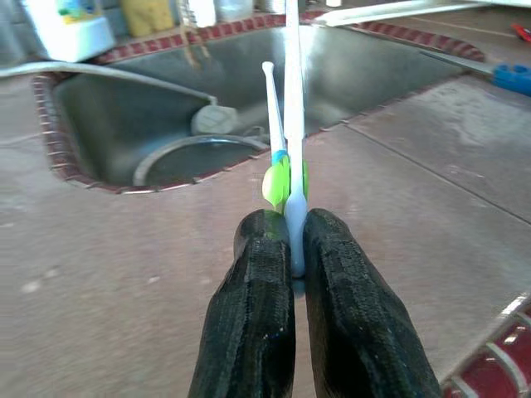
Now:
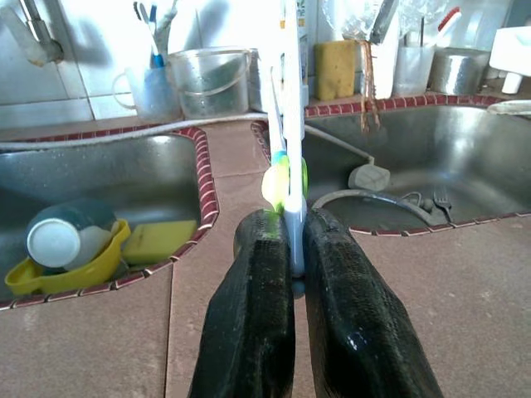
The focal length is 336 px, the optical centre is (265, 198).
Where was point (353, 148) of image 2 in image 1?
[188, 90]
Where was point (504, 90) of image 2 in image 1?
[328, 4]
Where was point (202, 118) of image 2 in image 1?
out of view
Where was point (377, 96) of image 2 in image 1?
[199, 24]
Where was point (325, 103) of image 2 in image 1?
[139, 39]
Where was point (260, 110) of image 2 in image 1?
[47, 58]
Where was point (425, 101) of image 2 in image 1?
[254, 24]
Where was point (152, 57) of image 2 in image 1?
out of view
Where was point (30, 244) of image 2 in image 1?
out of view
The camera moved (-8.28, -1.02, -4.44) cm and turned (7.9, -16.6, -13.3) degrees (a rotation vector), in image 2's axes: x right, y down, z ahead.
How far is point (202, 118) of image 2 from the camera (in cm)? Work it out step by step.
Same point in image 1: out of view, so can't triangulate
Depth by eye ≈ 46.5 cm
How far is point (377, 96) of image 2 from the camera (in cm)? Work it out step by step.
Same point in image 1: (199, 24)
Lens distortion: small
Corrected for the turn = (199, 24) rotated by (-7.9, 16.6, 13.3) degrees = (332, 80)
Disparity in x = 332 - 377 = -45 px
Pixels from centre = 332 - 265 = 67 px
Depth = (focal length × move right - pixels from centre × move ahead) / disparity = (336 × (-8.28) - 67 × (-4.44)) / (-45) = (-2782.08 - (-297.48)) / (-45) = -2484.6 / (-45) = 55.2 cm
